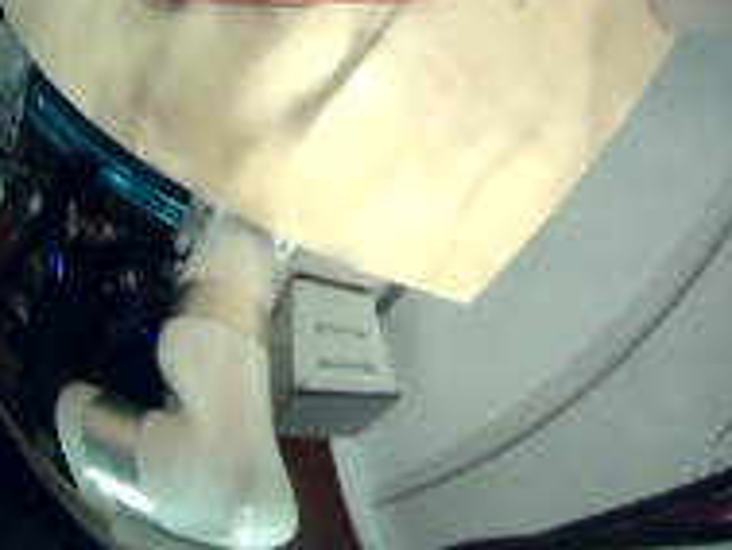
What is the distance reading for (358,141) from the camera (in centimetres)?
26.4

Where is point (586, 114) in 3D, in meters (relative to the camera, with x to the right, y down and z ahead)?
(0.282, -0.189, 0.260)

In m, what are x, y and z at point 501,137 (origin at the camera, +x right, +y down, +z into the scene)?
(0.149, -0.148, 0.275)

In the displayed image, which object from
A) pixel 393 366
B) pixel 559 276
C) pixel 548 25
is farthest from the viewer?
pixel 393 366

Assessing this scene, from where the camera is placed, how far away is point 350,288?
1.50 metres

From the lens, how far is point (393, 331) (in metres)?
1.40

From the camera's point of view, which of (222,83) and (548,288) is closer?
(222,83)

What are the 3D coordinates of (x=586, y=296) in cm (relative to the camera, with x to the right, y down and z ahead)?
(58.6, 10.8, 68.3)

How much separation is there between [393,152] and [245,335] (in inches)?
8.38

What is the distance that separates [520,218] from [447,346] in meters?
0.82

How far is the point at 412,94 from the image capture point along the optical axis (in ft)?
0.77

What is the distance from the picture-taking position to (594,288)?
0.67 m

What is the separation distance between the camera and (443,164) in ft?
0.96

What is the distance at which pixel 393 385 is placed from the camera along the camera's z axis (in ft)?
3.92

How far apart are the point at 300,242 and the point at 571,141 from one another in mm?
369

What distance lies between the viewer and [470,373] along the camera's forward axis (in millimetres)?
995

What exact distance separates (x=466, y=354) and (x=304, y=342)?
0.58 metres

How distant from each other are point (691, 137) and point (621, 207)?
0.980ft

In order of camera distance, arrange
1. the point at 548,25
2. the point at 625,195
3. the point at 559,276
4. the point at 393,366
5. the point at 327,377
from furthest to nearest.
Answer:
the point at 393,366, the point at 327,377, the point at 559,276, the point at 625,195, the point at 548,25

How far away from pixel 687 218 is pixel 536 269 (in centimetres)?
47.3

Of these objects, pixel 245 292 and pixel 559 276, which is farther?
pixel 559 276

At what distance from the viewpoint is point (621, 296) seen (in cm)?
59.8

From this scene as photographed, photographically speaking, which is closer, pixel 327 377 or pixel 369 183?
pixel 369 183
